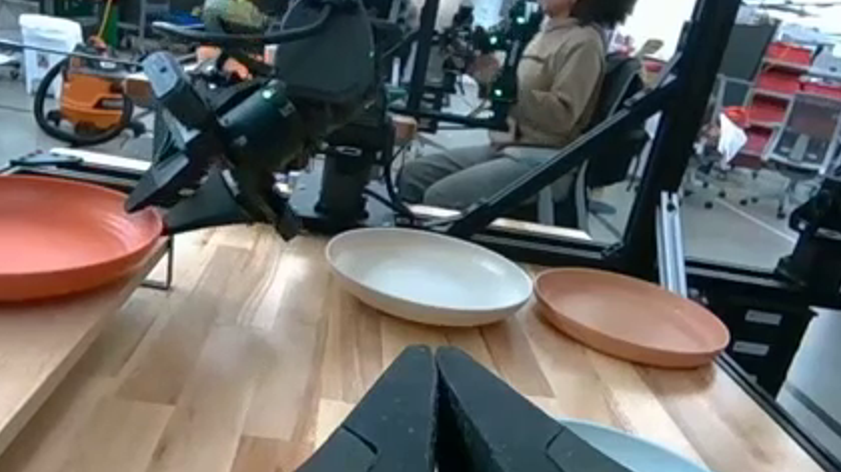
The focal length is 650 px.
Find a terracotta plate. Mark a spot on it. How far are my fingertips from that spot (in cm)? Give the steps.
Where the fingertips would meet: at (440, 376), depth ≈ 11.0 cm
Terracotta plate: at (641, 325), depth ≈ 62.8 cm
Ahead = object depth - fingertip depth = 62.8 - 11.0 = 51.8 cm
Right of the fingertips ≈ 24.4 cm
Down from the fingertips ≈ 4.1 cm
Straight-line distance = √(ahead² + right² + down²) = √(51.8² + 24.4² + 4.1²) = 57.4 cm
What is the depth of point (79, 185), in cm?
51.8
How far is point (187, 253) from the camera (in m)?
0.64
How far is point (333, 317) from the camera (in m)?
0.57
